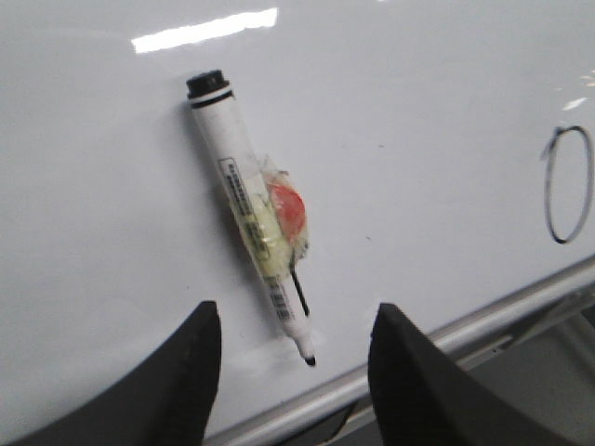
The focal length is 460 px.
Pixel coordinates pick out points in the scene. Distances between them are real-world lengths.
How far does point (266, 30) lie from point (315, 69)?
0.03 metres

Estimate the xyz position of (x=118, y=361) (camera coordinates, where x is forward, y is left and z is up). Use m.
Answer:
(0.196, 0.076, -0.067)

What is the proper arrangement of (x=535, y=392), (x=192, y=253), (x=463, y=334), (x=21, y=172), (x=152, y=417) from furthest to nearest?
(x=535, y=392), (x=463, y=334), (x=192, y=253), (x=21, y=172), (x=152, y=417)

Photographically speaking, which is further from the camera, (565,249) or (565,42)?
(565,249)

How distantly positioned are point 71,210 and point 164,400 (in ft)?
0.40

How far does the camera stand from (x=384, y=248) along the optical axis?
234mm

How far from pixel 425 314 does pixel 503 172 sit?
89mm

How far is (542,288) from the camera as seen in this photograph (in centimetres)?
29.1

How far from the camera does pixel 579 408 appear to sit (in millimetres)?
1067

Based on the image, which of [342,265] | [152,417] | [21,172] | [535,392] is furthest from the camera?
[535,392]

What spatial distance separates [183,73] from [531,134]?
184 millimetres

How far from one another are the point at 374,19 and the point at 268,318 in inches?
5.59

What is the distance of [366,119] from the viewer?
20.7cm

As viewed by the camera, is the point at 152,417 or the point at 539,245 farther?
the point at 539,245

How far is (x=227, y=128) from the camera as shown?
0.536 ft

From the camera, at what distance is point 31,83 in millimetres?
153

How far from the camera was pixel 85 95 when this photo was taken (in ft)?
0.53

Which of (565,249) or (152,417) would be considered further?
(565,249)

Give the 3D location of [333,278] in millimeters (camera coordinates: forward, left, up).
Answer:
(227, -17, -37)

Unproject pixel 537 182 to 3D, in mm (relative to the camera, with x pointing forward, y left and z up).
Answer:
(260, -135, 12)

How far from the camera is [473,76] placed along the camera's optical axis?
0.22 meters

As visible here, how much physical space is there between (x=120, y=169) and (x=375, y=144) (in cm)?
11.1

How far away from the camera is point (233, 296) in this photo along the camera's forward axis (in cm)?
20.8
